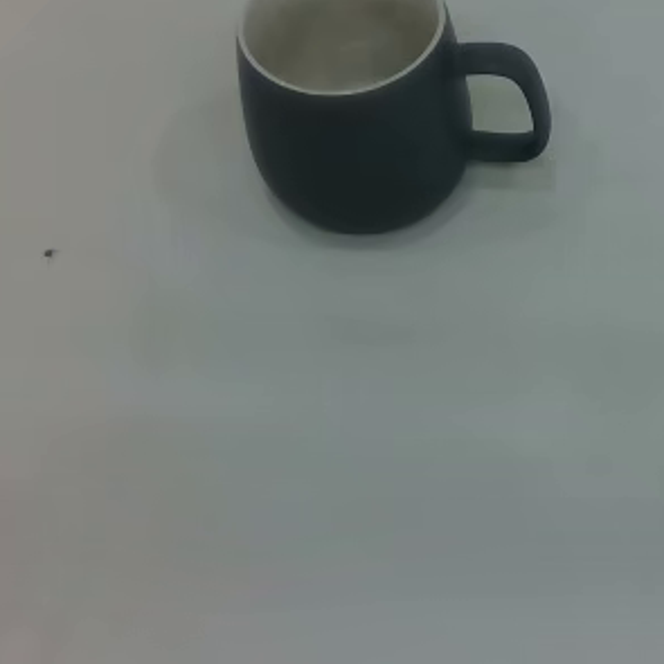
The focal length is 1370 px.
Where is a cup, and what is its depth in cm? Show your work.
Pixel: (354, 66)
Edges: (252, 147), (456, 37)
Apparent span = √((456 − 252)² + (147 − 37)²) = 232 px
Physical span ≈ 9.2 cm
Depth = focal length × physical span / apparent span = 1370 × 9.2 / 232 = 54.3 cm
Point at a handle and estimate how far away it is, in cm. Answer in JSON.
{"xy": [480, 59], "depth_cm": 55.1}
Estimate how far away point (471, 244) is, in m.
0.562
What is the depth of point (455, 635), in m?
0.477
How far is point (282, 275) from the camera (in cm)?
55.8
